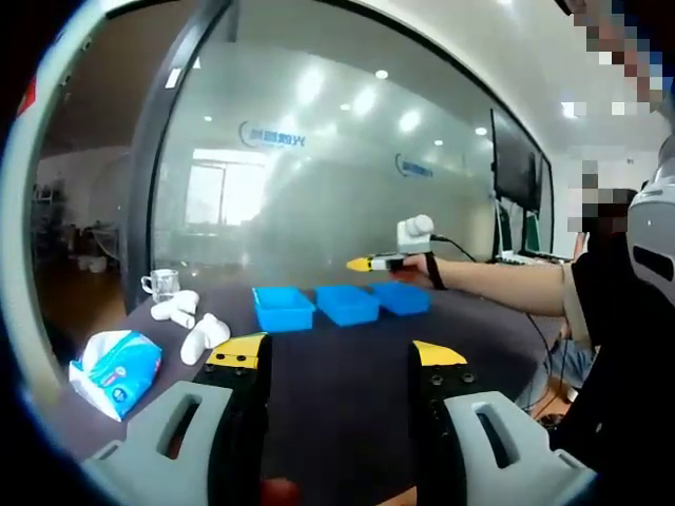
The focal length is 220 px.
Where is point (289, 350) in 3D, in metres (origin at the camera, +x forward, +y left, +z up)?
(0.354, 0.095, -0.187)

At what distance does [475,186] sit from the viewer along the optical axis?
119.0 centimetres

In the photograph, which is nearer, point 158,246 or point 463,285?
point 463,285

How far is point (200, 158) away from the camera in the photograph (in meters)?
0.588

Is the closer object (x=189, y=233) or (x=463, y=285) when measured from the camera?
(x=463, y=285)

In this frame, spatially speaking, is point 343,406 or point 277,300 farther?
point 277,300

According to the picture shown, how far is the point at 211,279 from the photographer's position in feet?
2.127

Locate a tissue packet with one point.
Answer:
(114, 364)

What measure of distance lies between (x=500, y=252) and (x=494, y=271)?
1.813ft

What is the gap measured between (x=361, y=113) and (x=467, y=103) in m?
0.959

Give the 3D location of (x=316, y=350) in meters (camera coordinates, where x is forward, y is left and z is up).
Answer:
(0.368, 0.047, -0.191)

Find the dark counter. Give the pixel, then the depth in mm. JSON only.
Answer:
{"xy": [338, 380], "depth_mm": 284}

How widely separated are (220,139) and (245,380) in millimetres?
769

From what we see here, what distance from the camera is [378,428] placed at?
187 millimetres

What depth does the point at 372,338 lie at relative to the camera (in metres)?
0.428

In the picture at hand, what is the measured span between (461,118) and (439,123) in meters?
0.276

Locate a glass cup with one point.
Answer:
(161,283)

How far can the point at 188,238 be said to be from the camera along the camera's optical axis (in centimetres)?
60.2

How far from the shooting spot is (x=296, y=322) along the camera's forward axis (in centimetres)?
43.5

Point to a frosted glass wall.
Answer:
(316, 179)

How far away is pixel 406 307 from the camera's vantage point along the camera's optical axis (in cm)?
56.0
